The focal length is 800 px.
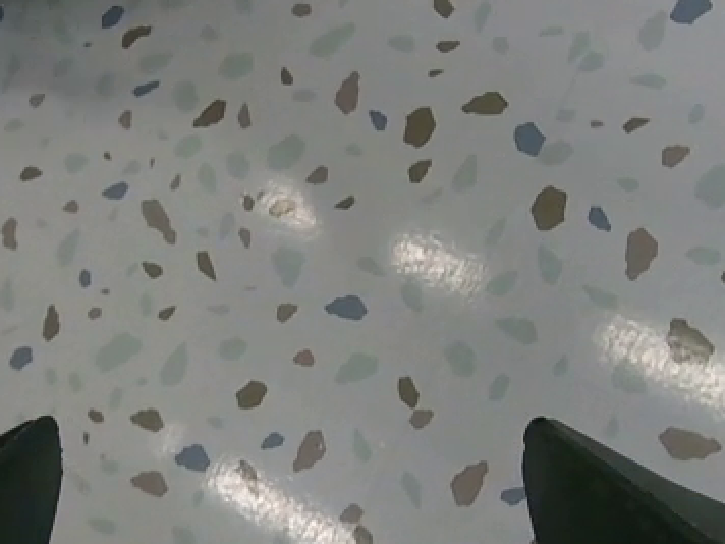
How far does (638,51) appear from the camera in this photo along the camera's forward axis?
1.146 ft

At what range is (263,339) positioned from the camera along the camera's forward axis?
373 mm

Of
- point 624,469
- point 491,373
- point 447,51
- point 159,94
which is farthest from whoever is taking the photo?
point 159,94

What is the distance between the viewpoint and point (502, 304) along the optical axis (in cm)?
34.2

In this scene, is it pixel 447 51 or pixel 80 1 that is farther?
pixel 80 1

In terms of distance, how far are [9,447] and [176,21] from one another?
1.164 feet

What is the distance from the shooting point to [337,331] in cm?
36.2

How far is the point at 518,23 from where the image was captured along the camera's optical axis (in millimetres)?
369

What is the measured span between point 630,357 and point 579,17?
0.487 ft

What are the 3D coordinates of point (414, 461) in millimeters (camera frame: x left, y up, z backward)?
(-22, -80, -337)

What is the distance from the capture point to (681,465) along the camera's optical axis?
306 mm

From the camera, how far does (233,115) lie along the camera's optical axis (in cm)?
40.7

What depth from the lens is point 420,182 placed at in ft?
1.203

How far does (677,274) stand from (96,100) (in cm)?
30.7

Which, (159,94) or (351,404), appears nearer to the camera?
(351,404)

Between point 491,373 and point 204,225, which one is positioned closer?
point 491,373

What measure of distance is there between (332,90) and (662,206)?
15.9cm

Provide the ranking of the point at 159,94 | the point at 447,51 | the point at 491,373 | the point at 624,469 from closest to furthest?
the point at 624,469 → the point at 491,373 → the point at 447,51 → the point at 159,94

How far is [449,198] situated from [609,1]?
10.6cm

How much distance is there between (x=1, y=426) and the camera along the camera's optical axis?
0.410 metres

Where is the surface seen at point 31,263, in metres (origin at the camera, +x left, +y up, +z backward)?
(0.181, 0.005, -0.428)

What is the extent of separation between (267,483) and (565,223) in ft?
0.563

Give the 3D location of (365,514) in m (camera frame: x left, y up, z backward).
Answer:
(-0.001, -0.104, -0.338)
